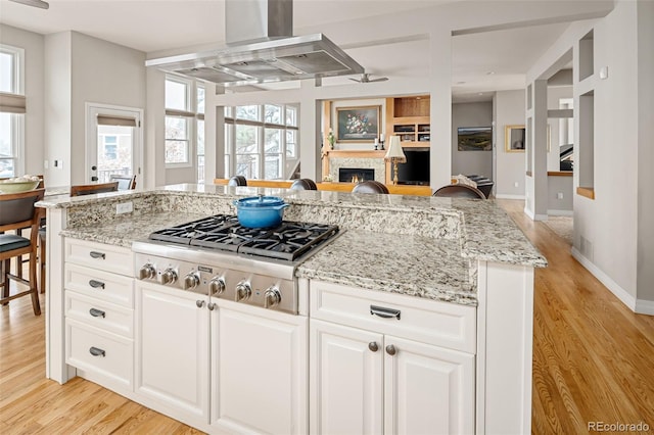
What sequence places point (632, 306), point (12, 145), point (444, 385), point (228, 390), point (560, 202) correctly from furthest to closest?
point (560, 202), point (12, 145), point (632, 306), point (228, 390), point (444, 385)

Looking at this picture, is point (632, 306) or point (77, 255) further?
point (632, 306)

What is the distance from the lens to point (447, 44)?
172 inches

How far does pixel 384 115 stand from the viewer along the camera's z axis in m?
9.96

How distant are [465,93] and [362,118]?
9.02 ft

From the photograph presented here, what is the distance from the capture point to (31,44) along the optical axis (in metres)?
5.32

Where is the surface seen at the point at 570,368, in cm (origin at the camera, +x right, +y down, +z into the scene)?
(140, 87, 229)

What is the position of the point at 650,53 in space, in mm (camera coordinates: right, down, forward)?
(2494, -1265, 3080)

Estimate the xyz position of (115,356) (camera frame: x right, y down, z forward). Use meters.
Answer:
(-1.03, 0.68, 1.95)

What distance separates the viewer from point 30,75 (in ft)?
17.5

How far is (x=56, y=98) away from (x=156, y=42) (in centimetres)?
157

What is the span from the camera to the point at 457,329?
1216mm

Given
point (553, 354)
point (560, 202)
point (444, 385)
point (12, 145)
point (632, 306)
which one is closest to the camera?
point (444, 385)

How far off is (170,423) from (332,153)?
355 inches

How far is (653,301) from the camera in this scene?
314 centimetres

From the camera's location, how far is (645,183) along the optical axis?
3.17 metres

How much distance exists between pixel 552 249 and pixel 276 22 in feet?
14.9

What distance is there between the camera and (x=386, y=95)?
4750 mm

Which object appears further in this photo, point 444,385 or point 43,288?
point 43,288

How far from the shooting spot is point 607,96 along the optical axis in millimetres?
3754

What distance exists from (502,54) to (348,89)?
3.20 m

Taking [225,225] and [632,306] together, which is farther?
[632,306]

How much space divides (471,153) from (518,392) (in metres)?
11.5
